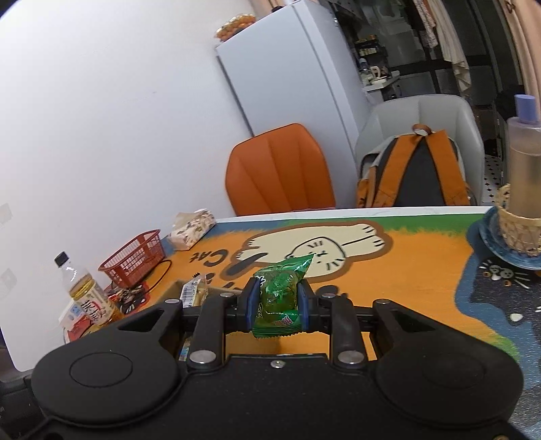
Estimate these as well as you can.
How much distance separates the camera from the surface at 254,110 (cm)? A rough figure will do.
117 cm.

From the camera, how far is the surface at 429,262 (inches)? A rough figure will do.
13 in.

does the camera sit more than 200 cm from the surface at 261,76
Nope.

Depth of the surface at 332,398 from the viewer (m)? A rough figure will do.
0.04 m.

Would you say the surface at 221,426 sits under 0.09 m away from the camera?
Yep.

